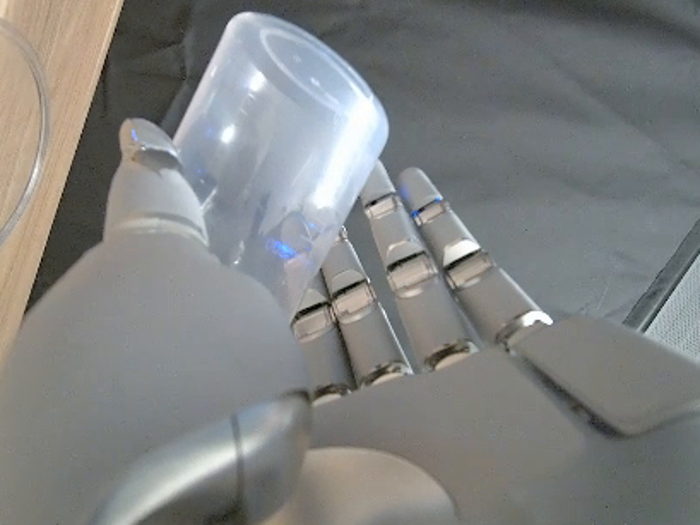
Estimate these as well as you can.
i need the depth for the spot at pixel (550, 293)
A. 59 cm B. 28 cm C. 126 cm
A
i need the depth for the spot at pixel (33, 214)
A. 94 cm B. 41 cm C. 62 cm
B
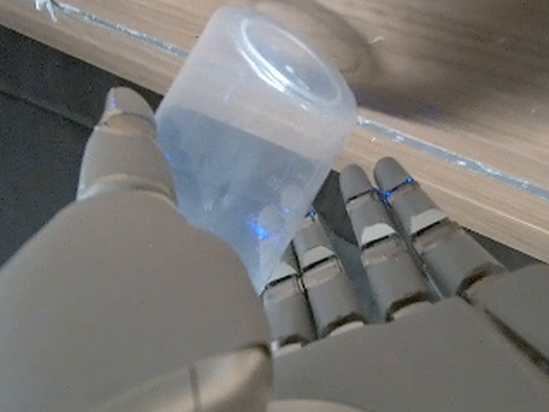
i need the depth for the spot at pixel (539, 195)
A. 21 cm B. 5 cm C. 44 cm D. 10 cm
A
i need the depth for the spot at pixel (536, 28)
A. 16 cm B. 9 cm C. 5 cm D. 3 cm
B
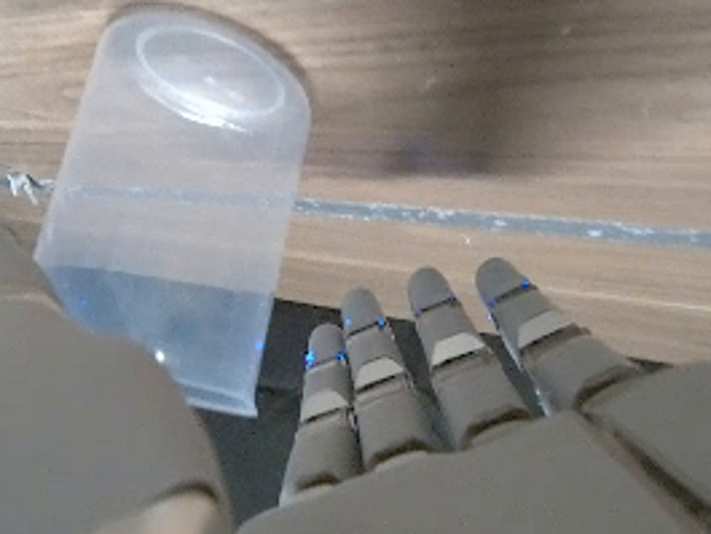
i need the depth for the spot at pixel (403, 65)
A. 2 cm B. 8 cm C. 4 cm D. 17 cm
D
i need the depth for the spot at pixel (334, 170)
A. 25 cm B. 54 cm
A
